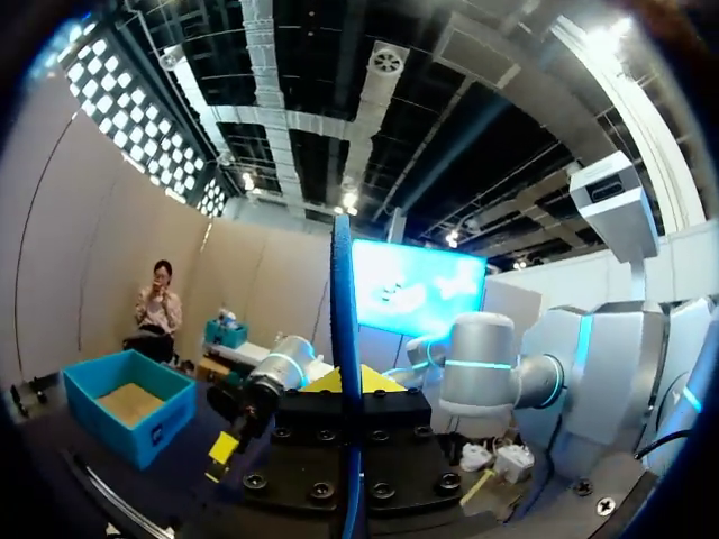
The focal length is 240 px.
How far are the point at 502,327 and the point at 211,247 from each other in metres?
2.866

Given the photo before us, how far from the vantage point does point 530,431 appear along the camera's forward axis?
0.355 metres

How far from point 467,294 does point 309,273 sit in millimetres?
1474

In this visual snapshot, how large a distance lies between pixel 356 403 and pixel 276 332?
2343mm

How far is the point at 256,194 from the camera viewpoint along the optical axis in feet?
25.635

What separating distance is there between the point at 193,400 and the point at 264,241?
2.024 m

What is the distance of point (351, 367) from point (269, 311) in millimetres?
2370

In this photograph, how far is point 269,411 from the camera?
1.057ft

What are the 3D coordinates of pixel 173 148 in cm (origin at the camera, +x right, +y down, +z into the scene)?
(-512.1, -352.7, 441.4)

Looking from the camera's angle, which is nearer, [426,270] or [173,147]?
[426,270]

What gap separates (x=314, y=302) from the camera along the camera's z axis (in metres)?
2.262

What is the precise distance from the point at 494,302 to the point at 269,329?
2.310m

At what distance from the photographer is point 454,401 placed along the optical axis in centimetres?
31.6

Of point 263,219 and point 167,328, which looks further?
point 263,219

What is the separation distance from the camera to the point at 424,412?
0.246ft

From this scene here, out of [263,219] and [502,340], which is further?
[263,219]

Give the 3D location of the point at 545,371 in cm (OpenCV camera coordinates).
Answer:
(37.6, 19.2, 33.6)

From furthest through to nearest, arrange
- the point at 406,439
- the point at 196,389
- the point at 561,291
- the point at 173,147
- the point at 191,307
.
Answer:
the point at 173,147 → the point at 191,307 → the point at 561,291 → the point at 196,389 → the point at 406,439

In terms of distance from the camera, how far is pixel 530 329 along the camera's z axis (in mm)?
479

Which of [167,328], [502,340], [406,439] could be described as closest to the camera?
[406,439]

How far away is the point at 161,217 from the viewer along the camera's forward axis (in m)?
1.709

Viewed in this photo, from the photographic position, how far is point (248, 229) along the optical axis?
7.908 ft

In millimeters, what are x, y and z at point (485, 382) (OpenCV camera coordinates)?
(197, 165, 300)
